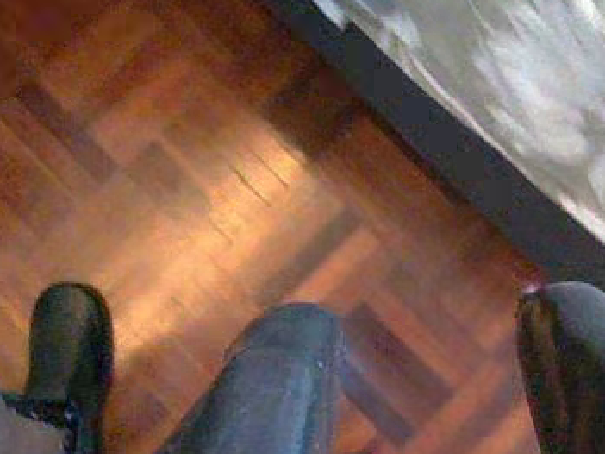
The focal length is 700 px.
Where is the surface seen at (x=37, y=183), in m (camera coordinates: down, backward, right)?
(-0.040, -0.716, -0.255)

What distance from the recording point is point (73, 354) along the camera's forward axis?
2.169 ft

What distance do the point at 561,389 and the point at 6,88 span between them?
737 millimetres

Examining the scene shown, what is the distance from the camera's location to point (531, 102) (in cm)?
36.3

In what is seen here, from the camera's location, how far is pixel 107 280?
69.9 centimetres

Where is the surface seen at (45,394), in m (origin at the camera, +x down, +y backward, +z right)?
(0.153, -0.650, -0.231)

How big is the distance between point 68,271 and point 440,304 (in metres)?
0.362

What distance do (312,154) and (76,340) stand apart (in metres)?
0.281

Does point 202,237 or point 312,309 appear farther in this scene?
point 202,237

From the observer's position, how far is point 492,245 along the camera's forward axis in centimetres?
65.8

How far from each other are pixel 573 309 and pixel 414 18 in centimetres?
33.7

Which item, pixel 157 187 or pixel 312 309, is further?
pixel 157 187

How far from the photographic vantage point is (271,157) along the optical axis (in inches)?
27.17

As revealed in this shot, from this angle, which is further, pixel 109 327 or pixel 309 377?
pixel 109 327

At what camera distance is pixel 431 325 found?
65.8 cm

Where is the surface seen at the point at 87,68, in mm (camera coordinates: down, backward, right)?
(-152, -719, -207)

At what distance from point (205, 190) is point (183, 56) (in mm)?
133

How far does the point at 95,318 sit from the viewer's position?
0.678 meters

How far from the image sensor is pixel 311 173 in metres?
0.684

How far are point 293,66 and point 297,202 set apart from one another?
0.437ft

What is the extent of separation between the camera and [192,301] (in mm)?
687
